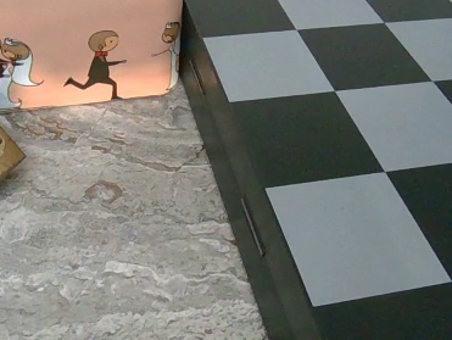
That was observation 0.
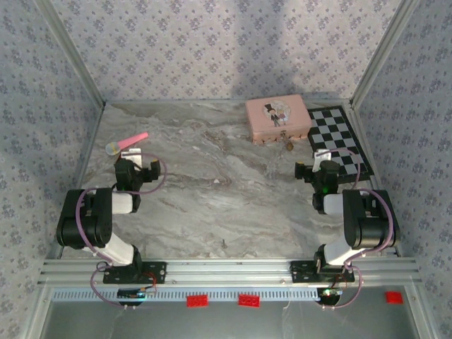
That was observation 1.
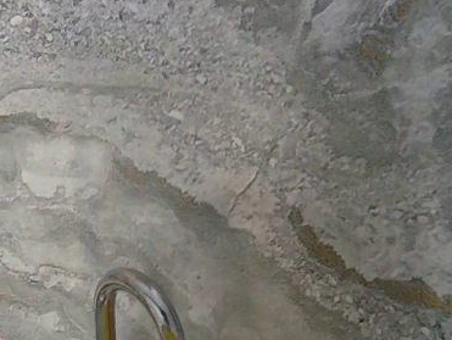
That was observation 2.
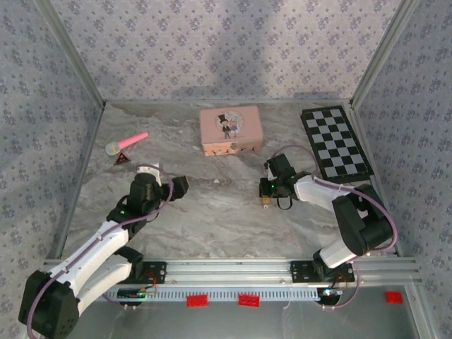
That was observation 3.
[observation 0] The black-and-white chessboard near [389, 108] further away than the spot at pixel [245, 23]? No
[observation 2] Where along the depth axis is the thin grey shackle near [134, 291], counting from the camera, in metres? 0.100m, roughly.
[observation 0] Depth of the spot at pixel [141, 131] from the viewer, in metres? 0.214m.
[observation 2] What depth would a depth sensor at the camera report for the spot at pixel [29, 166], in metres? Around 0.114m.
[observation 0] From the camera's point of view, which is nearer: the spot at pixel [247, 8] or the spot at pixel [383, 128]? The spot at pixel [383, 128] sits closer.
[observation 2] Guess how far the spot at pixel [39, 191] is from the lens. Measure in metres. Close to 0.113m.
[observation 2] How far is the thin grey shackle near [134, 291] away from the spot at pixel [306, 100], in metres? I'd say 0.054m.
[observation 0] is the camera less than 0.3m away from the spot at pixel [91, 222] Yes
